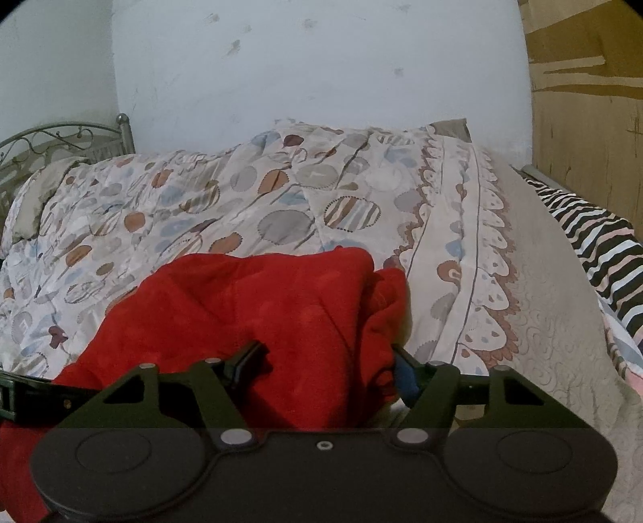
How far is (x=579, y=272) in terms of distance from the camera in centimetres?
26.3

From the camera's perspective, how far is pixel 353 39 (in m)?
1.036

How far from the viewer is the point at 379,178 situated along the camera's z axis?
46.0cm

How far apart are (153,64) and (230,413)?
2.060 metres

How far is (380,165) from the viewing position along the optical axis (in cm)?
49.4

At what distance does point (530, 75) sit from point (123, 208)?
5.178 feet

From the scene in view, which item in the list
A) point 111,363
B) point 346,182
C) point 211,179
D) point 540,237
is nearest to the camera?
point 111,363

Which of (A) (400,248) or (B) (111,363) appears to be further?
(A) (400,248)

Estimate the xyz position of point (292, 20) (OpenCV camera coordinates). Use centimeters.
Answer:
(-15.4, -121.6, 103.1)

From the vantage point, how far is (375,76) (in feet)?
3.648

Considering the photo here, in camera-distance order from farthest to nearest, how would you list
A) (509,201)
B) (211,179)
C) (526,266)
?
(211,179), (509,201), (526,266)

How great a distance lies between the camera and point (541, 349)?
16.7cm

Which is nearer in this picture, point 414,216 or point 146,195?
point 414,216

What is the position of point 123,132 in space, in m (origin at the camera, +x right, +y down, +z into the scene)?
(-1.343, -0.960, 1.493)

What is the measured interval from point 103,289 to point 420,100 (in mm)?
1334

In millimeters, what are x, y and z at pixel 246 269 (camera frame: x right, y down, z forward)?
(-55, -5, 206)

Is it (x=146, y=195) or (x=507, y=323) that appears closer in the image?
(x=507, y=323)

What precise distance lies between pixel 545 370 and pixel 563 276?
0.159 metres

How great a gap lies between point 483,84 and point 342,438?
145.3 cm

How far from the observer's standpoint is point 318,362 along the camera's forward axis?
0.131m

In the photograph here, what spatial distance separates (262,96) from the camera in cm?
128.7

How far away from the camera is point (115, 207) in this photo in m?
0.570

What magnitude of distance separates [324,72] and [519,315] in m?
1.377
